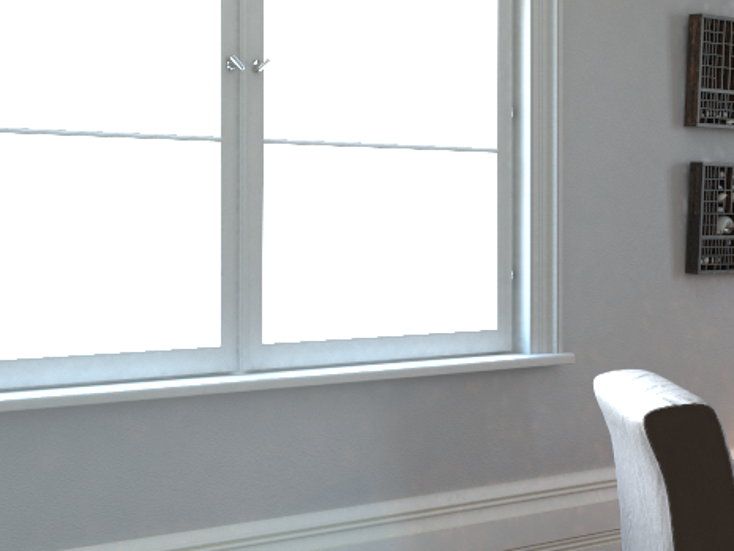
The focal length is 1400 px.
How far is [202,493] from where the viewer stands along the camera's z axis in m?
3.95

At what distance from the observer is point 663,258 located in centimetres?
525

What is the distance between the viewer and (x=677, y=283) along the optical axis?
5.31 m

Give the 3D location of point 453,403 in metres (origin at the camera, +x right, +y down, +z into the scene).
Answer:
(0.27, 0.41, 4.58)

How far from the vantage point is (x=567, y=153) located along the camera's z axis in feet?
16.1

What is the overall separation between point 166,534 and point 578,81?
217cm

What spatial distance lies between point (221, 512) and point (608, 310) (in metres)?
1.74

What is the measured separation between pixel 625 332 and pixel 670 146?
2.35 feet

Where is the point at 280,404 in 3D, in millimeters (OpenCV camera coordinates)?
(-256, 379, 4123)

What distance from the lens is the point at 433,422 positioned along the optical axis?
14.8ft

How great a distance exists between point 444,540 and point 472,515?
0.16m

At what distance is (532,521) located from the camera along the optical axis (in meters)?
4.77

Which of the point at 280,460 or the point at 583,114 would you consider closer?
the point at 280,460

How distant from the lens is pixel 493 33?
4.73 metres

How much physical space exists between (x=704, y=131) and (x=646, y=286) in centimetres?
66

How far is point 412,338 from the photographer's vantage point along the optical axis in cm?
451

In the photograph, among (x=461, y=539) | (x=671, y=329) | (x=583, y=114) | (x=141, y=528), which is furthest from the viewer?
(x=671, y=329)

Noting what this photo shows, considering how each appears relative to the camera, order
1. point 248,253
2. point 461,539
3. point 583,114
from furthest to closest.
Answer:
point 583,114
point 461,539
point 248,253

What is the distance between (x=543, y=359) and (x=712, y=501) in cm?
135

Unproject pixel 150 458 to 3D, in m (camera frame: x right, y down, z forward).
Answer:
(-0.59, 0.50, 3.84)

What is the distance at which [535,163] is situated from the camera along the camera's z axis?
15.7 feet

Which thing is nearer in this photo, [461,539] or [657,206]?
[461,539]
